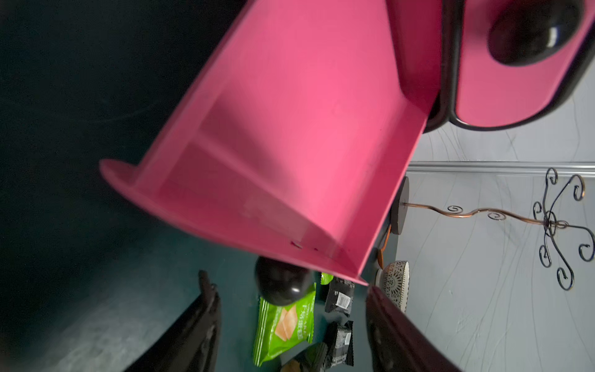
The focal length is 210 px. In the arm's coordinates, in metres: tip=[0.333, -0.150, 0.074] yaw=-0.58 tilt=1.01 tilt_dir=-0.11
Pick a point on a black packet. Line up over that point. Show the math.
Black packet: at (341, 288)
Going straight down, the gripper lands at: (210, 260)
Error right in the picture ≈ 0.175 m
Error up in the picture ≈ -0.093 m
Picture right, in the arm's axes = (cos(yaw), sin(yaw)) = (cos(-0.58), sin(-0.58)) = (0.836, -0.548)
Picture up, in the arm's axes = (-sin(yaw), cos(yaw)) = (0.548, 0.836)
Move = error right × picture right + error up × picture up = 0.175 × (0.836, -0.548) + (-0.093) × (0.548, 0.836) = (0.095, -0.174) m
New position = tip + move = (0.333, -0.150) + (0.095, -0.174) = (0.428, -0.324) m
Distance to move = √(0.095² + (-0.174)²) = 0.198 m
Lined up before moving (within 0.02 m)? 0.198 ≥ 0.02, so no
